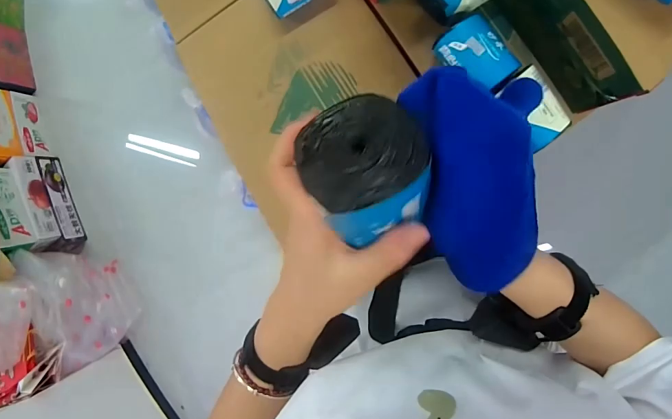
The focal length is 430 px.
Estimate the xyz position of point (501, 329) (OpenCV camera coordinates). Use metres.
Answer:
(0.136, 0.105, 0.327)

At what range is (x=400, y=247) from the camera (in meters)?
0.246

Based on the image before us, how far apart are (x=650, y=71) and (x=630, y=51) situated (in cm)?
3.1

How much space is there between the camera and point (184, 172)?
63.14 inches

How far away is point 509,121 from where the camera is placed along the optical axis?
22.4 cm

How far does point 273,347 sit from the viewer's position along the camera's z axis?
0.314m

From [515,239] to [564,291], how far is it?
0.076 meters

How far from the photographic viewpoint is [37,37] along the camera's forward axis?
5.618 ft

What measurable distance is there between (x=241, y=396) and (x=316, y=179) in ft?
0.758

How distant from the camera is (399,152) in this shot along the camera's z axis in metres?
0.224

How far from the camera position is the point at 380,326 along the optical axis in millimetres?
451

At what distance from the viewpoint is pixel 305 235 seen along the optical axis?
0.909ft

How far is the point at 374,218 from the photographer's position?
9.24 inches

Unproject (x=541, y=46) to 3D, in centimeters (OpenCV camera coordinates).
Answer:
(25.0, -19.2, 44.2)

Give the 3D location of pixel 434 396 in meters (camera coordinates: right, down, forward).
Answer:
(0.070, 0.142, 0.289)
